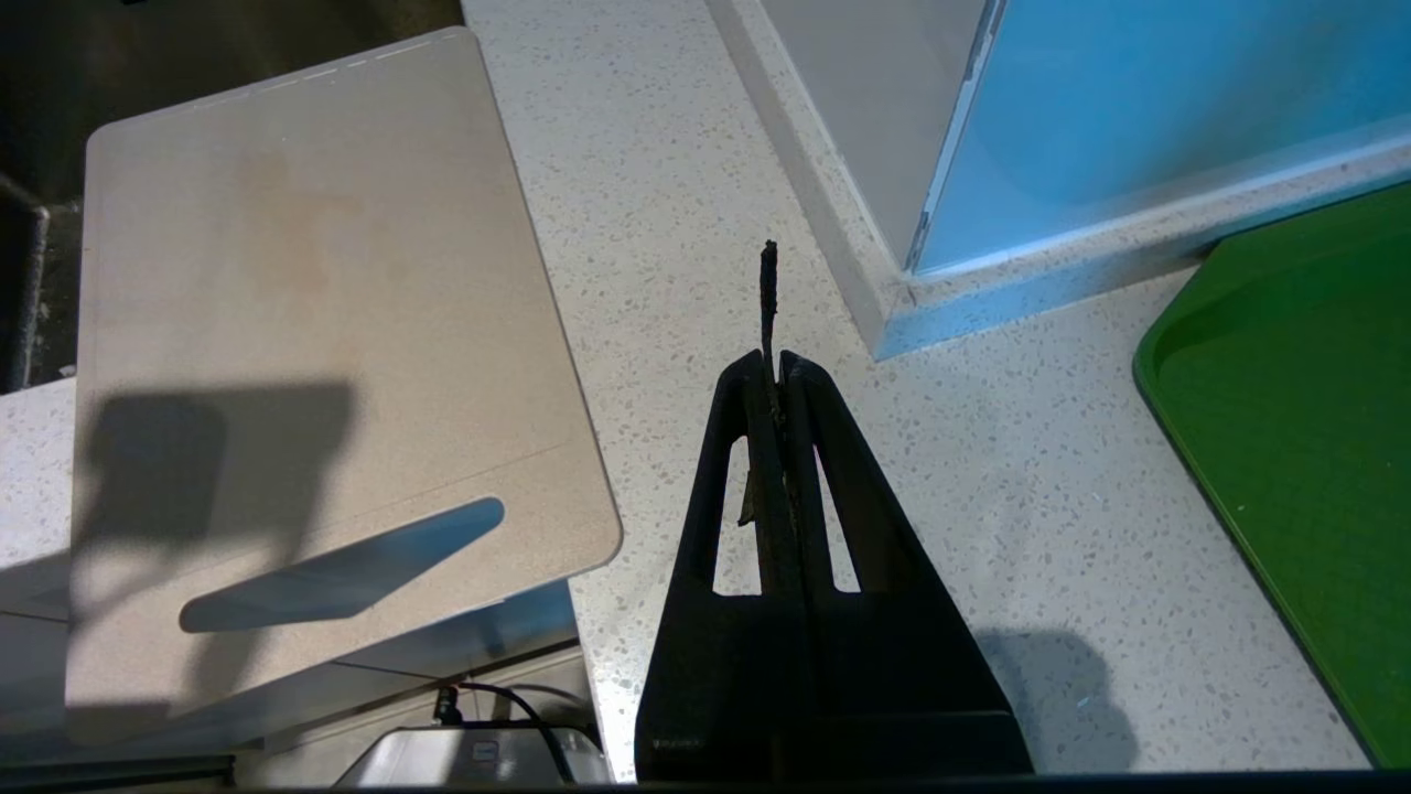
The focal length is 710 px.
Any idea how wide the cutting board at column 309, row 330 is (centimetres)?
about 26.4 centimetres
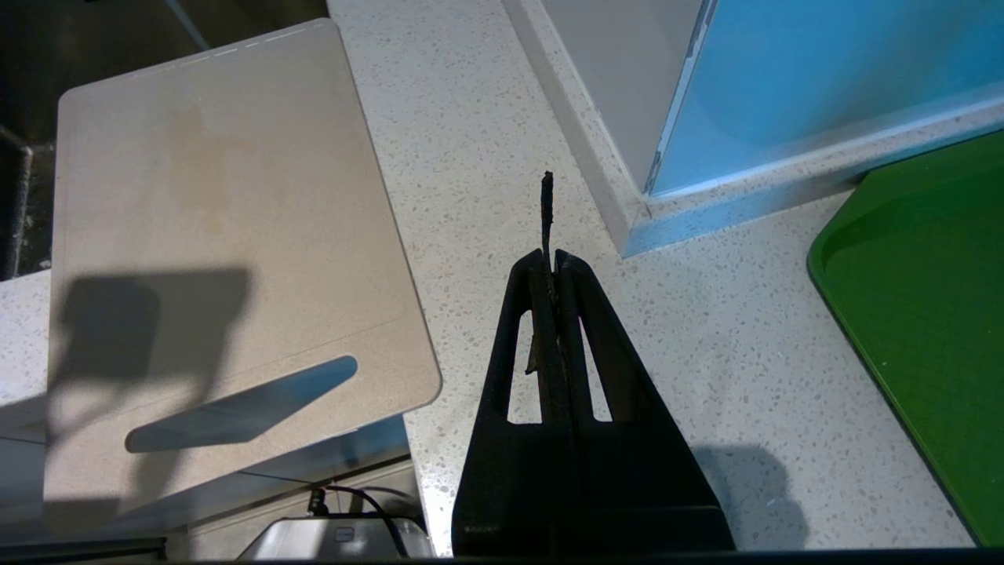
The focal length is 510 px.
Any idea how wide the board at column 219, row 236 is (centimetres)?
about 26.5 centimetres
